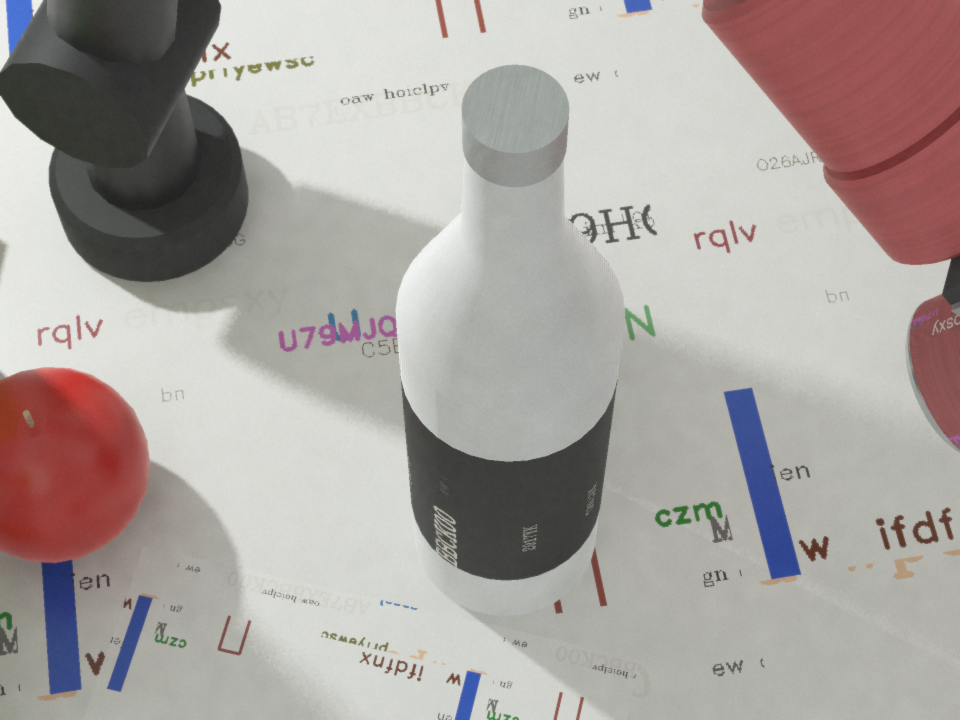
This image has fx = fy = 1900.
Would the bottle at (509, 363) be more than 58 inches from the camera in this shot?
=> No
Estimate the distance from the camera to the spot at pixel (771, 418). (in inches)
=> 32.2
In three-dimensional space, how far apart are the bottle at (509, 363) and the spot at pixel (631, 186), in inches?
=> 11.5
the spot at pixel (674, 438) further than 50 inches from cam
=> No
